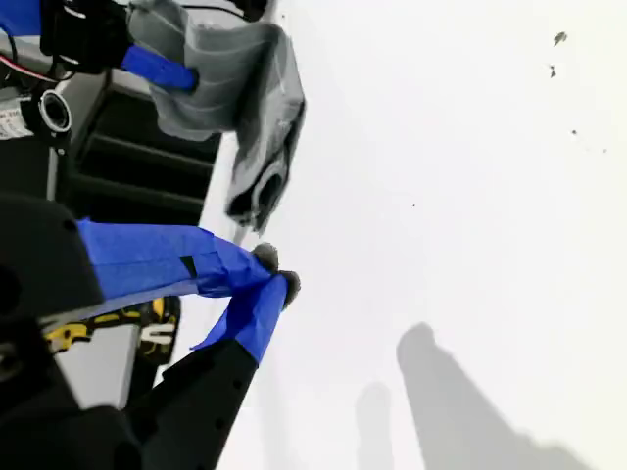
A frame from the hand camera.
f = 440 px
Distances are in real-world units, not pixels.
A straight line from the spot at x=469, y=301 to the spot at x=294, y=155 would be 8 in long.
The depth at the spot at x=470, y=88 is 6 in.
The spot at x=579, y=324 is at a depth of 4 in.
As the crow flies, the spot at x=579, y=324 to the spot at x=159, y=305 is 28 in.
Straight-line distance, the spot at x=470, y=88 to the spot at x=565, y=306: 3 in.
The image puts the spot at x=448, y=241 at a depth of 6 in.
